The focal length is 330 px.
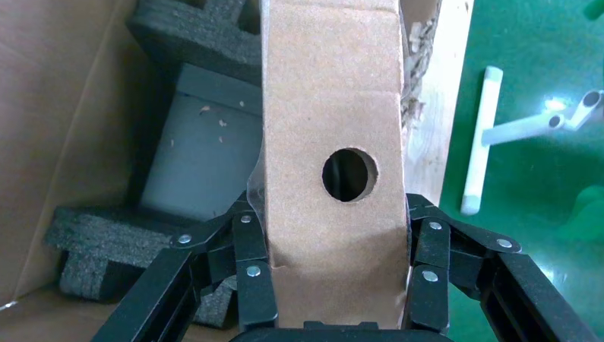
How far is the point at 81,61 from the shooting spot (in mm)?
337

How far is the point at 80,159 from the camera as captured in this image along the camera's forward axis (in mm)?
370

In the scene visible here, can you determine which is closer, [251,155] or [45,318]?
[45,318]

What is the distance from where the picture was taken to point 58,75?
0.312 meters

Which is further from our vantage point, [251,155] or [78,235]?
[251,155]

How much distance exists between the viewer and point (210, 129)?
47.9cm

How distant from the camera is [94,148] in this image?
15.25 inches

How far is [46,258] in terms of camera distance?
35.1 cm

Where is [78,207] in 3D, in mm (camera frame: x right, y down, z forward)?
(-254, 42, 376)

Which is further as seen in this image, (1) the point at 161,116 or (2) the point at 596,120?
(2) the point at 596,120

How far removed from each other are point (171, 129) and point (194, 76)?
82mm

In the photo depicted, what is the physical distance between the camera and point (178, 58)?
445 mm

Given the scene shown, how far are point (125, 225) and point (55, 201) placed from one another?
7.4cm

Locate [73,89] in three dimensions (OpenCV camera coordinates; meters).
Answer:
(-0.231, -0.083, 0.335)

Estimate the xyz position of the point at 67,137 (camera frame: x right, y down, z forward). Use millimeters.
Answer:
(-241, -35, 340)

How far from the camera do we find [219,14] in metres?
0.396

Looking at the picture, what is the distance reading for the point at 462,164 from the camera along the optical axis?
1.152 metres

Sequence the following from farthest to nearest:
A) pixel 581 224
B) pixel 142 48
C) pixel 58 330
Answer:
1. pixel 581 224
2. pixel 142 48
3. pixel 58 330

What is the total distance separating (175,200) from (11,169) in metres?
0.205

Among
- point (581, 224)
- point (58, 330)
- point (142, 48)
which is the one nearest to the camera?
point (58, 330)

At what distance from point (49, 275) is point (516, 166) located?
1385 millimetres

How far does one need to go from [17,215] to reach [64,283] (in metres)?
0.090

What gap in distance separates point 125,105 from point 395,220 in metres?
0.424
